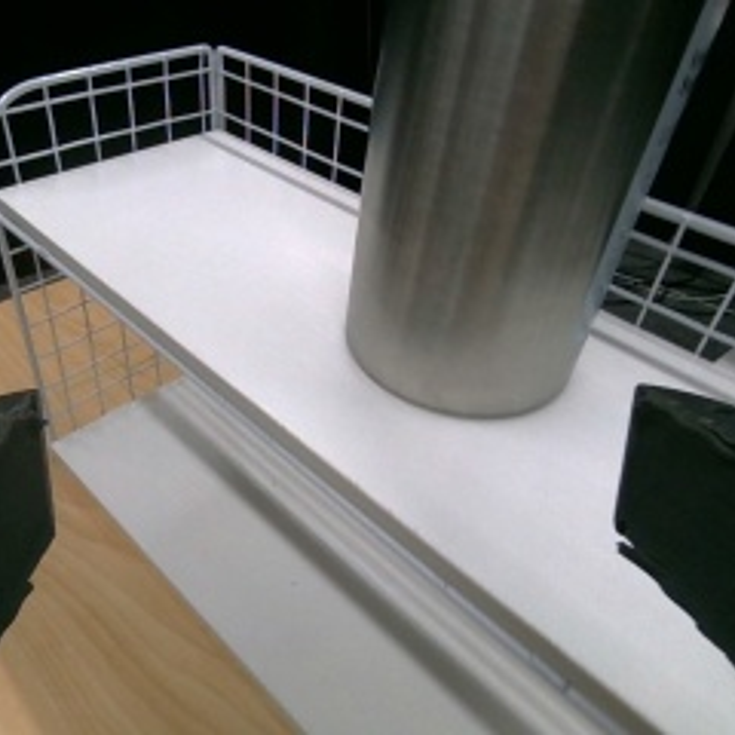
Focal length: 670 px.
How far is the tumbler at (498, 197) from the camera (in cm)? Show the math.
Physical size ≈ 8.1 cm
Endpoints: (366, 182), (636, 214)
Size in pixels = √((636 - 366)² + (214 - 182)²) = 272 px
Depth = focal length · physical size / size in pixels = 670 · 8.1 / 272 = 20.0 cm
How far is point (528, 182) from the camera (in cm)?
17.9
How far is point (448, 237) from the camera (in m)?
0.20
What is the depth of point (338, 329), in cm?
26.8
